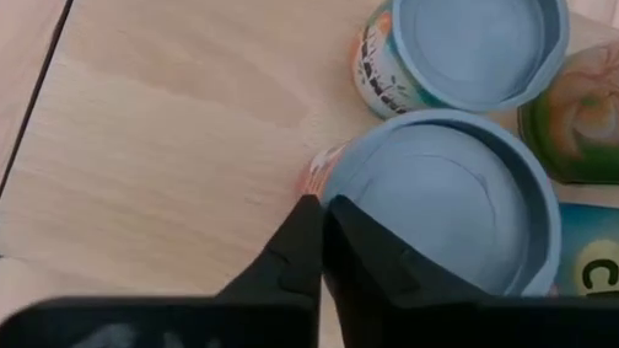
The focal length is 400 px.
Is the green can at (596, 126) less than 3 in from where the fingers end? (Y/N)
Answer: N
